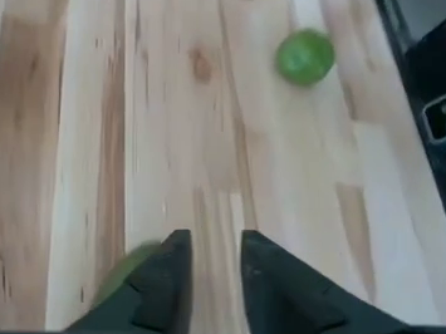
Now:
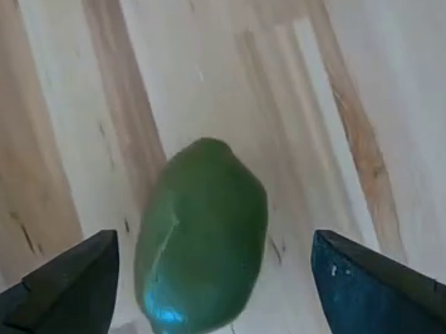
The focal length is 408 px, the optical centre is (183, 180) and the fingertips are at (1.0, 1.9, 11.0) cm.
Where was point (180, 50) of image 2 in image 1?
[154, 187]
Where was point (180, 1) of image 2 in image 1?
[161, 158]
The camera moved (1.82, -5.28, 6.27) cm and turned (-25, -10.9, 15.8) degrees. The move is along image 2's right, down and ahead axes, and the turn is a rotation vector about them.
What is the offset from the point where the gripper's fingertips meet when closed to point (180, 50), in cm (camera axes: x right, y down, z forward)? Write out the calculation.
In image 1: (154, 187)
Lens distortion: small
With the camera's turn undone = (154, 187) rotated by (25, 10.9, -15.8) degrees = (210, -3)
Parallax in y = -3 − 50 = -53 px
Pixels from centre = -3 − 180 = -183 px
Depth = (focal length × move down − pixels from centre × move ahead) / parallax = (408 × (-5.28) − (-183) × 6.27) / (-53) = (-2154.24 − (-1147.41)) / (-53) = -1006.83 / (-53) = 19.0 cm
Right of the camera = (x − centre x) × depth / focal length = (180 − 183) × 19.0 / 408 = -0.1 cm
Down from the camera = (y − centre y) × depth / focal length = (50 − 180) × 19.0 / 408 = -6.1 cm
From the fingertips = (right, down, depth) − fingertips = (-0.1, -6.1, 19.0) − (1.0, 1.9, 11.0) = (-1.1, -8.0, 8.0) cm
Is that point where the fingertips would close? no
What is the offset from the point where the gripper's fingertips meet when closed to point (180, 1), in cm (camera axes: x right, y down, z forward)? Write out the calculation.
In image 1: (161, 158)
Lens distortion: small
With the camera's turn undone = (161, 158) rotated by (25, 10.9, -15.8) degrees = (208, -40)
Parallax in y = -40 − 1 = -41 px
Pixels from centre = -40 − 180 = -220 px
Depth = (focal length × move down − pixels from centre × move ahead) / parallax = (408 × (-5.28) − (-220) × 6.27) / (-41) = (-2154.24 − (-1379.4)) / (-41) = -774.84 / (-41) = 18.9 cm
Right of the camera = (x − centre x) × depth / focal length = (180 − 183) × 18.9 / 408 = -0.1 cm
Down from the camera = (y − centre y) × depth / focal length = (1 − 180) × 18.9 / 408 = -8.3 cm
From the fingertips = (right, down, depth) − fingertips = (-0.1, -8.3, 18.9) − (1.0, 1.9, 11.0) = (-1.1, -10.2, 7.9) cm
Is that point where the fingertips would close? no
